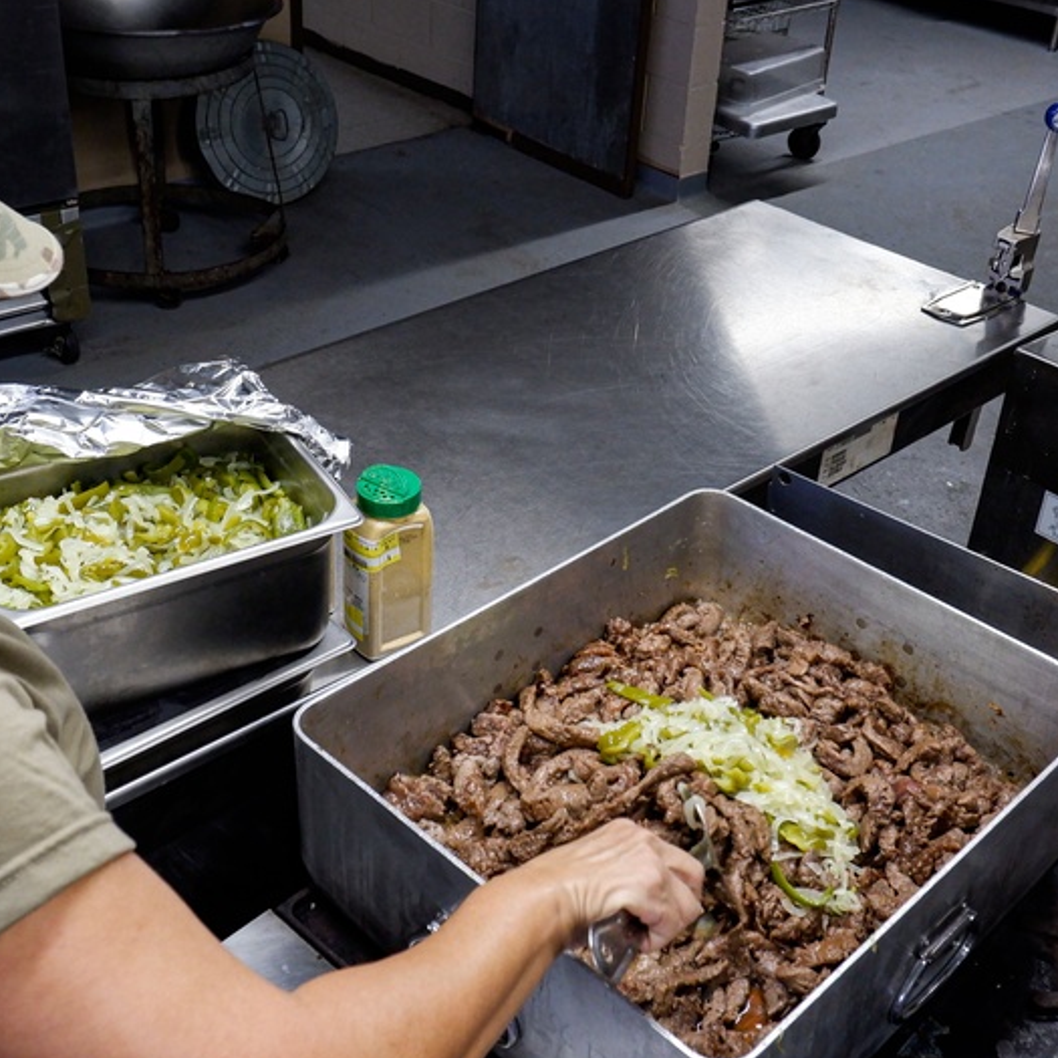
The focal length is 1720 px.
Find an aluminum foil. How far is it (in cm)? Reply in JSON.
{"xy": [87, 432], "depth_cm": 134.9}
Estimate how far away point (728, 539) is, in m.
1.419
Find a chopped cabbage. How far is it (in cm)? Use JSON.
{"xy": [127, 531], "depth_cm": 132.0}
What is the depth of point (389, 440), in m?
1.645
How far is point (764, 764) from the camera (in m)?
1.242
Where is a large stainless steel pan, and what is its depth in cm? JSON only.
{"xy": [178, 597], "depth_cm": 122.1}
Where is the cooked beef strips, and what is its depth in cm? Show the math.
Pixel: (748, 915)
Edges: (398, 776), (966, 837)
Size in the image = sqrt((966 - 398)**2 + (837 - 776)**2) = 571 px
Actual size ~ 41.1 cm
Depth = focal length * actual size / size in the image = 1720 * 41.1 / 571 = 123.8 cm
